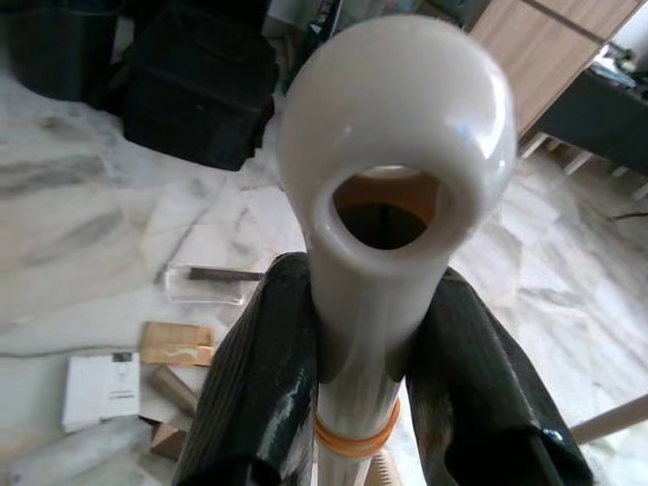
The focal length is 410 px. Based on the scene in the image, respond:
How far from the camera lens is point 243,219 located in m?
1.061

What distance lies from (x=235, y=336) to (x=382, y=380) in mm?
31

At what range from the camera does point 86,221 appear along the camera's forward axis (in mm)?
871

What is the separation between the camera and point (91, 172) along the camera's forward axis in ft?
3.096

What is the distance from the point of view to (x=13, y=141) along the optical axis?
901 millimetres

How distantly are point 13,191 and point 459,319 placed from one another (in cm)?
103.2

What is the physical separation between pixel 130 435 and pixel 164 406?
2.85 inches

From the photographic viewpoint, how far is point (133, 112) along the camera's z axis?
39.06 inches

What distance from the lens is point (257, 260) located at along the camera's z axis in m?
1.002

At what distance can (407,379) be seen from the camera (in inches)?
3.34

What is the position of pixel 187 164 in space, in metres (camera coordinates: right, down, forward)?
(-0.380, -0.207, 1.092)

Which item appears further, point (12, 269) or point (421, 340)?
point (12, 269)

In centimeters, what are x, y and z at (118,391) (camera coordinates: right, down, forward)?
(-35.3, 24.9, 68.0)

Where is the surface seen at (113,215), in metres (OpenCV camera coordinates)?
(-0.480, -0.060, 0.905)

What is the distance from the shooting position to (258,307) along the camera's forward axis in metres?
0.073

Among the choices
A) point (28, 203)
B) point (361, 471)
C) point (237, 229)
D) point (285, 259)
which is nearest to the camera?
point (285, 259)

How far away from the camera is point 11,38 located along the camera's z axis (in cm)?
91.9

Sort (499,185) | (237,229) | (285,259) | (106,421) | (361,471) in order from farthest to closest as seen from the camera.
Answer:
(237,229) > (106,421) > (361,471) > (285,259) > (499,185)

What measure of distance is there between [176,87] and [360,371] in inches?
39.57

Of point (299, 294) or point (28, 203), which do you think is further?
point (28, 203)

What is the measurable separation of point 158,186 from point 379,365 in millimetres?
1035

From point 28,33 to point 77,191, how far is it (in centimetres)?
36.0

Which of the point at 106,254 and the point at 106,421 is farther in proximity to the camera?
the point at 106,254
